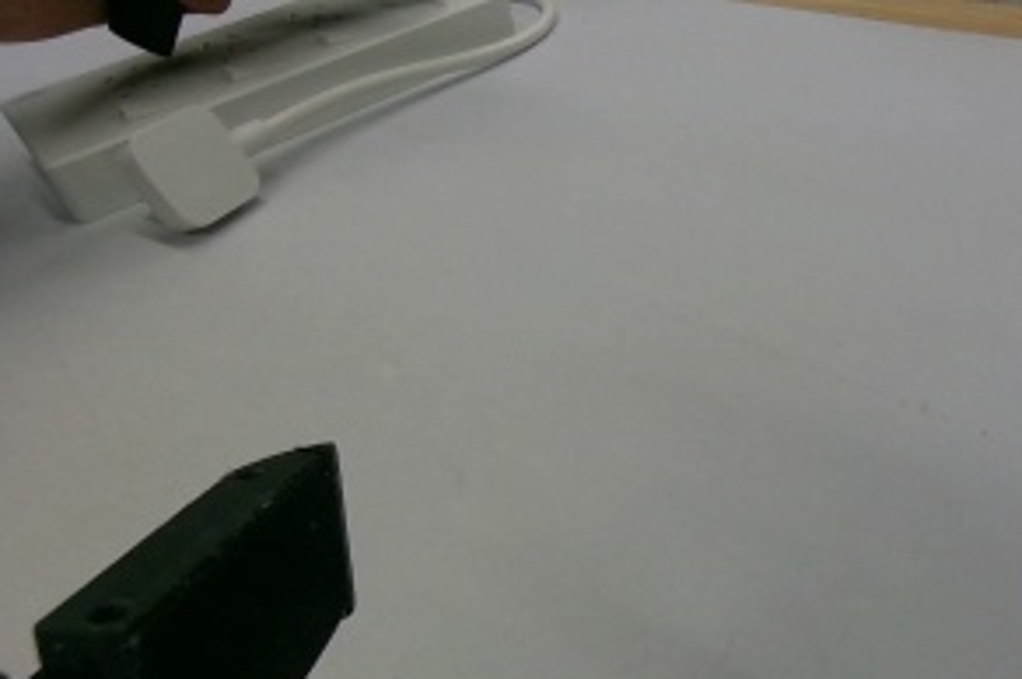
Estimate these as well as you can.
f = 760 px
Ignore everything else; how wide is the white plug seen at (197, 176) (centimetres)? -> 3.7 centimetres, roughly.
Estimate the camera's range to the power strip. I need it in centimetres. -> Somewhere near 29.7 centimetres.
